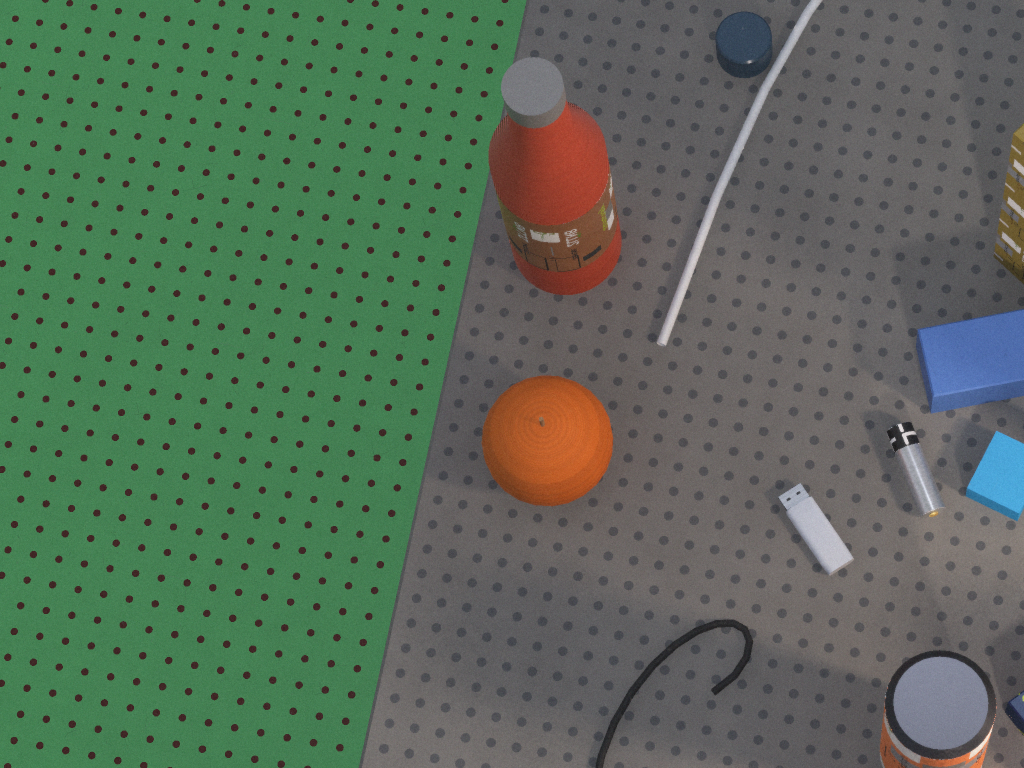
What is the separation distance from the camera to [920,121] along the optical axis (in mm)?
1808

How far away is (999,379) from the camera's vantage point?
5.671 feet

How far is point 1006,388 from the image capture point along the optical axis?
1.738 metres

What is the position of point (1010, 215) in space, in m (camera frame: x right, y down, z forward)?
(0.256, -0.087, 1.704)

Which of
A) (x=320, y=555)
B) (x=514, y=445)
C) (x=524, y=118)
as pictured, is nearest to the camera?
(x=524, y=118)

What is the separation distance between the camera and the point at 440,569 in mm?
1760

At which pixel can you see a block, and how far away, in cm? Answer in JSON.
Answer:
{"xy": [1000, 477], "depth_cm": 173.0}

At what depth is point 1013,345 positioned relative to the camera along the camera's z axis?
173.3cm

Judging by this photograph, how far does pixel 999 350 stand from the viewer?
173.3 centimetres

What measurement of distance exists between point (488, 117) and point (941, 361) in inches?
34.37

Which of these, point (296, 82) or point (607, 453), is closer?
point (607, 453)

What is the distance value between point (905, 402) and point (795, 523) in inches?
3.54

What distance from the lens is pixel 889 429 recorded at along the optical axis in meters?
1.748

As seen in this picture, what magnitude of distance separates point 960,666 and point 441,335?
971 mm

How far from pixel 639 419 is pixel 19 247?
0.908 meters

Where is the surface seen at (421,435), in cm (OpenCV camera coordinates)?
(-6.8, 3.9, 248.2)

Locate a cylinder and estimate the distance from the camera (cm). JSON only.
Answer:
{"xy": [744, 44], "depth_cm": 180.5}

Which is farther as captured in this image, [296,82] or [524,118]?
[296,82]

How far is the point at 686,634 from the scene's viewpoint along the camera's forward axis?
1734 millimetres
